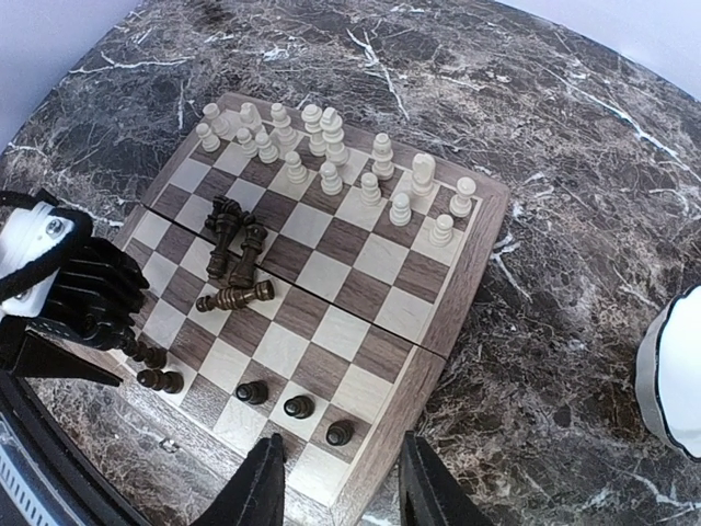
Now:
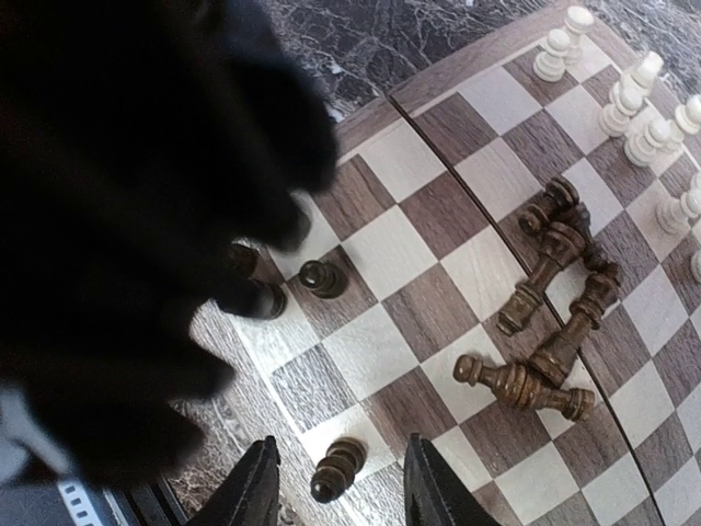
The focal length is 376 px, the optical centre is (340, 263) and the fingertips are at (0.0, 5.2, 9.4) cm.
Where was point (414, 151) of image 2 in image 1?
[155, 222]
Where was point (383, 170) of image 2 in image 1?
[145, 238]
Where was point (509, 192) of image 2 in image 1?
[201, 216]
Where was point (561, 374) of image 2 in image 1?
[247, 280]
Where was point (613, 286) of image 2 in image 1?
[258, 226]
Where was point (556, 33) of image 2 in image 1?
[198, 126]
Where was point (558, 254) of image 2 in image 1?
[224, 229]
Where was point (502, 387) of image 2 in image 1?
[222, 302]
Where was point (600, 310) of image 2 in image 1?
[256, 241]
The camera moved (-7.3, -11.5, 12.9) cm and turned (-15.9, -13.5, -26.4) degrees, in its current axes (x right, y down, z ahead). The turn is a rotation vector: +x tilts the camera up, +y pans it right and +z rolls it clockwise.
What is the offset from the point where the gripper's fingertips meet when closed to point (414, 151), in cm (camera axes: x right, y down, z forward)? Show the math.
Match in image 1: (155, 222)
Lens distortion: too large to triangulate
Estimated depth ≈ 16.2 cm
Right of the camera ≈ 3.3 cm
Down from the camera ≈ -5.0 cm
Offset = (right, down, depth) - fingertips = (3.3, -5.0, 16.2) - (0.0, 5.2, 9.4) = (3.3, -10.2, 6.8) cm
Is that point where the fingertips would close? no
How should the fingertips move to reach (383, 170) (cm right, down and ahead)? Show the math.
Match in image 1: (145, 238)
Lens distortion: too large to triangulate
Estimated depth ≈ 16.3 cm
Right of the camera = (x - centre x) × depth / focal length = (383 - 340) × 16.3 / 376 = 1.9 cm
Down from the camera = (y - centre y) × depth / focal length = (170 - 263) × 16.3 / 376 = -4.0 cm
Offset = (right, down, depth) - fingertips = (1.9, -4.0, 16.3) - (0.0, 5.2, 9.4) = (1.9, -9.2, 6.9) cm
Is that point where the fingertips would close? no
